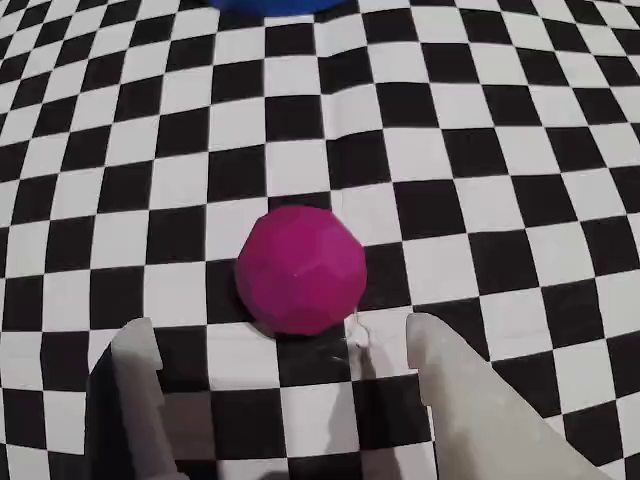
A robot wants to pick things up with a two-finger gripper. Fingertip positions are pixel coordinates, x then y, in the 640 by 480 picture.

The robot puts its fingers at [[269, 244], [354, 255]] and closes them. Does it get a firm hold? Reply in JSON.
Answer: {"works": false, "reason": "too_narrow"}

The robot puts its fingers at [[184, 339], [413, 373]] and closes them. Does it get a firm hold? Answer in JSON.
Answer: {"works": false, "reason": "slips"}

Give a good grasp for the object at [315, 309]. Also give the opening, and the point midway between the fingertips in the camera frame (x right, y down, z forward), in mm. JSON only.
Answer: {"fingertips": [[206, 306], [404, 265]], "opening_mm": 57, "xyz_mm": [-15, 14, 150]}

